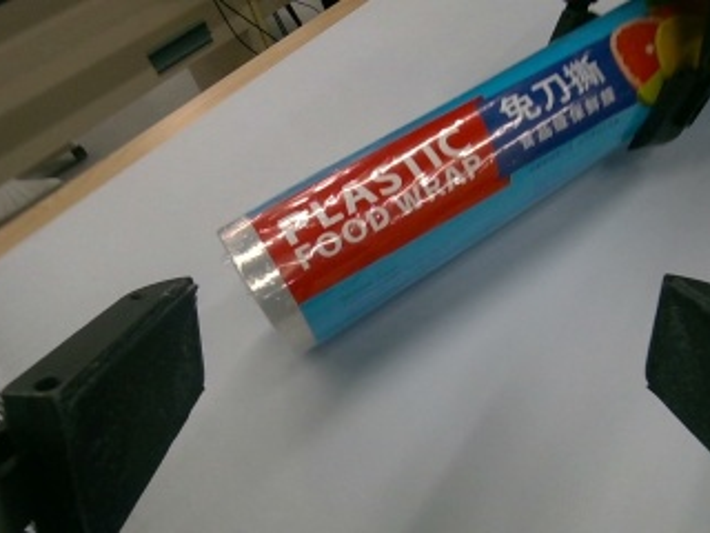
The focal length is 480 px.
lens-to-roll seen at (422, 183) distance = 18.9 centimeters
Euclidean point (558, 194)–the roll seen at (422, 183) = 9.4 centimeters
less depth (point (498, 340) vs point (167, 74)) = Point (498, 340)
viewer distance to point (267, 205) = 19.1 centimeters
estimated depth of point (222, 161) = 36.2 centimeters
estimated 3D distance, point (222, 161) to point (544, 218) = 23.7 centimeters
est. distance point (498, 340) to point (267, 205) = 10.8 centimeters
